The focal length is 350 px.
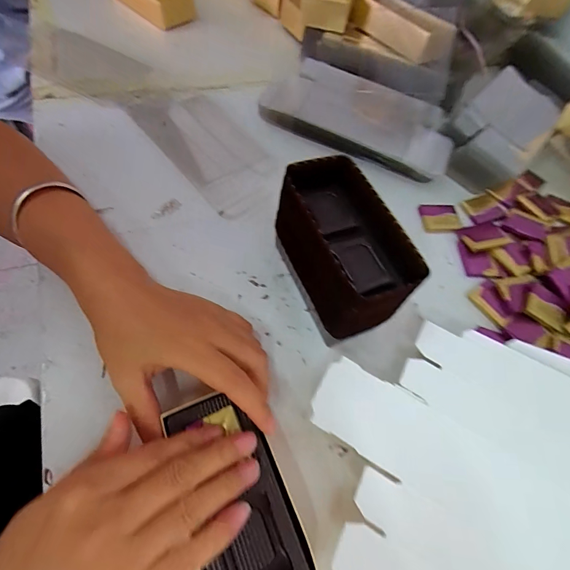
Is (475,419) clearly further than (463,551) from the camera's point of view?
Yes

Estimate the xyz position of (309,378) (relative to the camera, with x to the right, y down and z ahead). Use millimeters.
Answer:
(18, 71, 265)

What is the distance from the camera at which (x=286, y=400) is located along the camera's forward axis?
25.7cm

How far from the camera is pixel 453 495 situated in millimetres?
216

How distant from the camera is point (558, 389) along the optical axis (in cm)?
24.9

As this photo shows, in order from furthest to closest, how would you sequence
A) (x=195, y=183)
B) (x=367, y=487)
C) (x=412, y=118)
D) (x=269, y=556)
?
(x=412, y=118) → (x=195, y=183) → (x=367, y=487) → (x=269, y=556)

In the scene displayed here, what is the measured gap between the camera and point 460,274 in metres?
0.332

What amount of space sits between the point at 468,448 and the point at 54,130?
1.512ft

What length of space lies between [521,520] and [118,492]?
230 mm

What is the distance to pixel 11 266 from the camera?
40.91 inches

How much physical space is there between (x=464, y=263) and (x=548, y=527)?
208 millimetres

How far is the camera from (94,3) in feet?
1.626

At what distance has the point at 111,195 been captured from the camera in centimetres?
32.7

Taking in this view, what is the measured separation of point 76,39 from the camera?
42.4 cm

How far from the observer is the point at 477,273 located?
1.084 ft

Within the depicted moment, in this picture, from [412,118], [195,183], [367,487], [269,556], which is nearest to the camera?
[269,556]

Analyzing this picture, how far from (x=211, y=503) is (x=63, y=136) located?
0.369m

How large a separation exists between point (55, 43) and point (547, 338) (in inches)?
24.00

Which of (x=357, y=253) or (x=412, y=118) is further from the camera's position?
(x=412, y=118)

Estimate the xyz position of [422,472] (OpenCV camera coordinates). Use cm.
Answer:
(8.7, 11.8, 22.2)

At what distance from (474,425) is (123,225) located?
31.8cm

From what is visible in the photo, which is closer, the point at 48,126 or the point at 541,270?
the point at 541,270

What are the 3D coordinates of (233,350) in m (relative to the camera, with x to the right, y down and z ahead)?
(-0.032, 0.041, 0.222)
